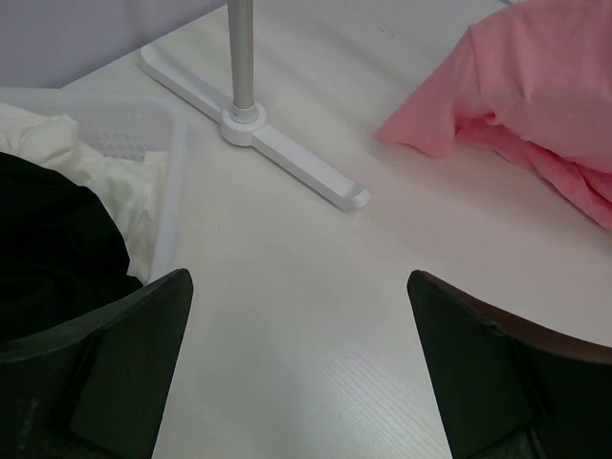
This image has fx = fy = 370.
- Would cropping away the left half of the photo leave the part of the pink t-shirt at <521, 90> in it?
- Yes
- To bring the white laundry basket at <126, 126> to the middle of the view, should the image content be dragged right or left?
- Right
